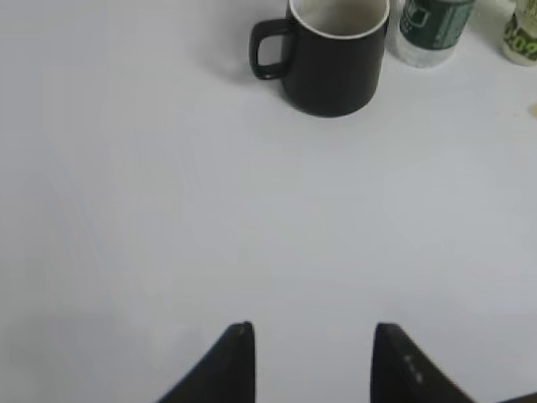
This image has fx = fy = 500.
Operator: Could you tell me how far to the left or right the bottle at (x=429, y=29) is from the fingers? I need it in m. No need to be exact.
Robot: 0.11 metres right to line up with the bottle at (x=429, y=29).
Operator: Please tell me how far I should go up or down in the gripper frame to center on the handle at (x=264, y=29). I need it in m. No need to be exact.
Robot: The up/down move of the end effector in its own frame that lines it up with the handle at (x=264, y=29) is 0.08 metres up.
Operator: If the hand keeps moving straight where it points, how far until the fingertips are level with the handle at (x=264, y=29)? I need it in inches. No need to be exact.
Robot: It's 13 inches.
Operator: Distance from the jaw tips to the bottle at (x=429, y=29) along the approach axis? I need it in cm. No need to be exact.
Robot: About 38 centimetres, forward only.
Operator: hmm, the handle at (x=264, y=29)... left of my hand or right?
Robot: Left, judging by the image.
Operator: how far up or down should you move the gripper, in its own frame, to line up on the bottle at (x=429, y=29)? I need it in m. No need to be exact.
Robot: The gripper's vertical error to the bottle at (x=429, y=29), expressed in its own frame, is 0.08 metres up.
